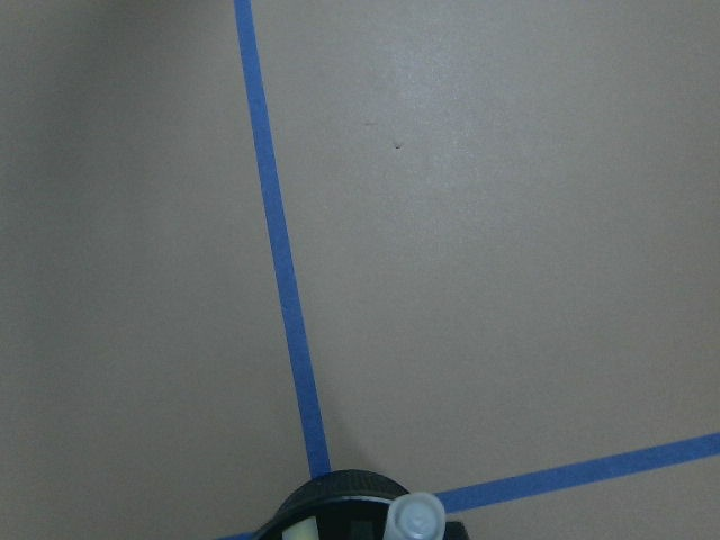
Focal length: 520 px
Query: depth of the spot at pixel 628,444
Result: 25.4 cm.
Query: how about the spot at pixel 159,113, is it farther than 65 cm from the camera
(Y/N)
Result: N.
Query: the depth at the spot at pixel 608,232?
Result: 28.2 cm.
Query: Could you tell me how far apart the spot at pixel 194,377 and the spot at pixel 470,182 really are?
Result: 17.8 cm.
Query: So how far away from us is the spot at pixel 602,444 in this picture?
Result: 25.4 cm.
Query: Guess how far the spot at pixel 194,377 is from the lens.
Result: 25.7 cm.
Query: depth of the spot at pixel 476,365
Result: 26.2 cm.
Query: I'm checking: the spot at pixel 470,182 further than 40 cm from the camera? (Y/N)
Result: N.
